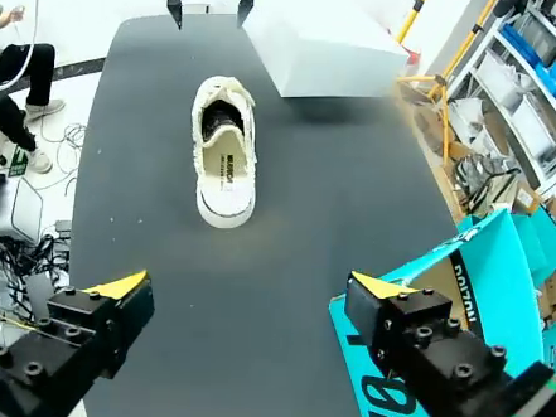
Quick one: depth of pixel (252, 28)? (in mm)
539
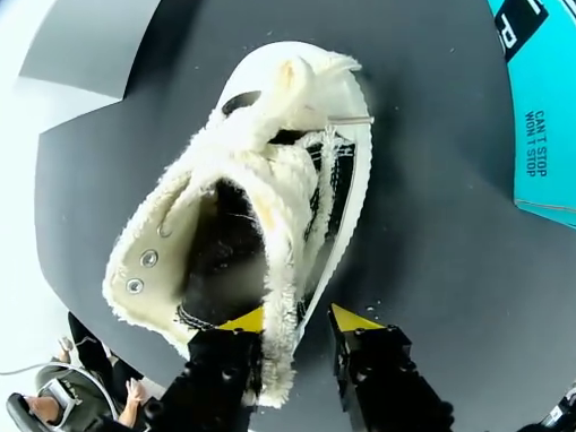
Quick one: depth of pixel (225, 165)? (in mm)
81
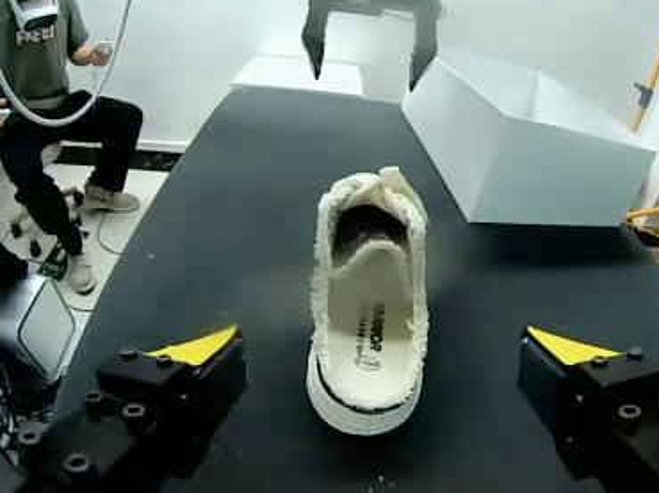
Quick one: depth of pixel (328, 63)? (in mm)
1465
